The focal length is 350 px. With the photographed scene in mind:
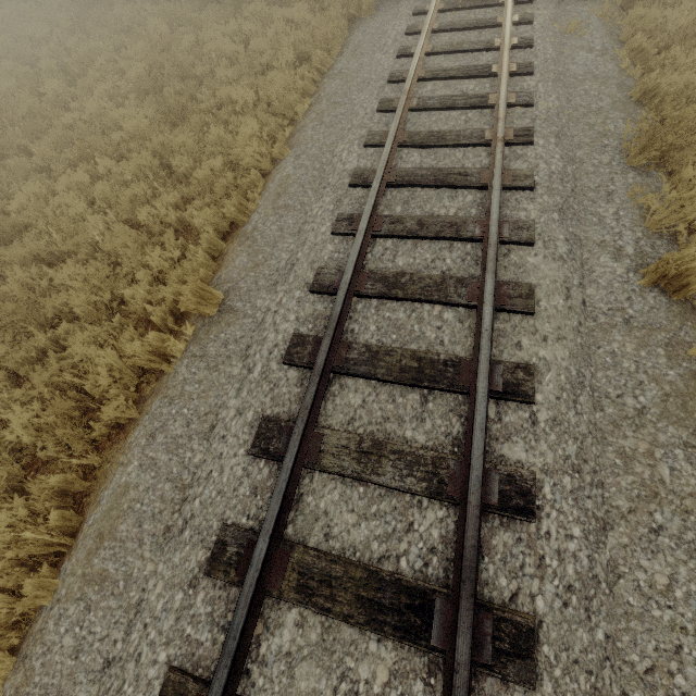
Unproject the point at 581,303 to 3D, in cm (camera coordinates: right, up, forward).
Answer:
(250, 47, 373)

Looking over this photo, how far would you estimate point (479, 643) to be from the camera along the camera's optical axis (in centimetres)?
237

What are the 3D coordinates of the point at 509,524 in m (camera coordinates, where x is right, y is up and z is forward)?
(1.27, -1.39, 2.74)

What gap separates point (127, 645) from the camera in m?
2.83

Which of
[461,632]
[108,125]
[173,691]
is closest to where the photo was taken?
[461,632]

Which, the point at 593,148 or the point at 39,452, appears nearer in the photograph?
the point at 39,452

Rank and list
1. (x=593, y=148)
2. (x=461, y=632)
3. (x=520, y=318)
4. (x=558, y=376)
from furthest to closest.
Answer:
(x=593, y=148), (x=520, y=318), (x=558, y=376), (x=461, y=632)

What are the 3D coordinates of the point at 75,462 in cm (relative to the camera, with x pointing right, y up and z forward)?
(-319, -134, 408)

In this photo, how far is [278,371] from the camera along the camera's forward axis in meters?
3.77

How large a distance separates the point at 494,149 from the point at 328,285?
125 inches

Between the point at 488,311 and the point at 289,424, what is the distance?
2258 millimetres

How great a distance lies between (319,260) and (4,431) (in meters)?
4.20

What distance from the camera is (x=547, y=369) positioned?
331cm

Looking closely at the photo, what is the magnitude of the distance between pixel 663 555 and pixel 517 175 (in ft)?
14.3

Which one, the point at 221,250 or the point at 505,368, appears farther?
the point at 221,250

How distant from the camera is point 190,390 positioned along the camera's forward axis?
4000 millimetres

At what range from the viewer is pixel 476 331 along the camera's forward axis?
11.6ft

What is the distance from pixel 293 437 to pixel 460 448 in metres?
1.49

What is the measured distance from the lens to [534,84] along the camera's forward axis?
5742 mm

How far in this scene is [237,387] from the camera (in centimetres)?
387

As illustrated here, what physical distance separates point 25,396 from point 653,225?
810 centimetres

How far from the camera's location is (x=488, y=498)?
2.79 metres

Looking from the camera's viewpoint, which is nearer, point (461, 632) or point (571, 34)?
point (461, 632)
